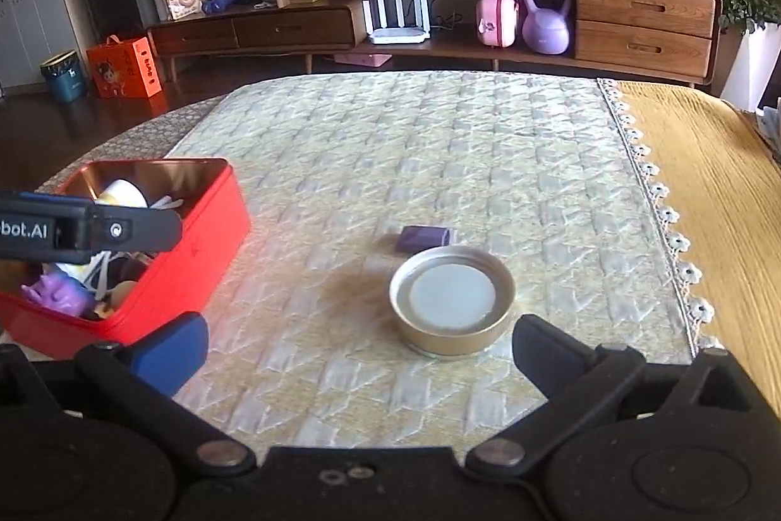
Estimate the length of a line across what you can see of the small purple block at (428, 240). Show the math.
Physical size ≈ 4.1 cm
Edge pixels: (395, 240), (451, 240)
Apparent size = 451 − 395 = 56 px
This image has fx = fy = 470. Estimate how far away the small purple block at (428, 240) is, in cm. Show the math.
Depth = focal length × physical size / apparent size = 470 × 4.1 / 56 = 34.4 cm
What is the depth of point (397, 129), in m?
0.502
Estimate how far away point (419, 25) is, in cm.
179.7
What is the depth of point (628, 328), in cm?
25.6
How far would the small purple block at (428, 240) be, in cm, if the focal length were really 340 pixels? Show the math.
Depth = focal length × physical size / apparent size = 340 × 4.1 / 56 = 24.9 cm
